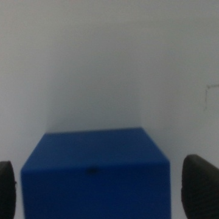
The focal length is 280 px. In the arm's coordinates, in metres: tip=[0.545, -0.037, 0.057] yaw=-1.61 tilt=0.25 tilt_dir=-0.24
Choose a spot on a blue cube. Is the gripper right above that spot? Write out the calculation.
Blue cube: at (95, 176)
Spot straight below the gripper: (100, 181)
Gap right in the image ≈ -0.003 m
Gap up in the image ≈ 0.007 m
Image right, in the arm's axes = (cos(yaw), sin(yaw)) = (cos(-1.61), sin(-1.61)) = (-0.039, -0.999)
Image up, in the arm's axes = (-sin(yaw), cos(yaw)) = (0.999, -0.039)
Move = gap right * image right + gap up * image up = -0.003 * (-0.039, -0.999) + 0.007 * (0.999, -0.039) = (0.007, 0.003) m
Target = tip + move = (0.545, -0.037) + (0.007, 0.003) = (0.552, -0.034) m
Distance to move = sqrt(0.007^2 + 0.003^2) = 0.008 m
Lined up (within 0.02 m)? 0.008 < 0.02, so yes
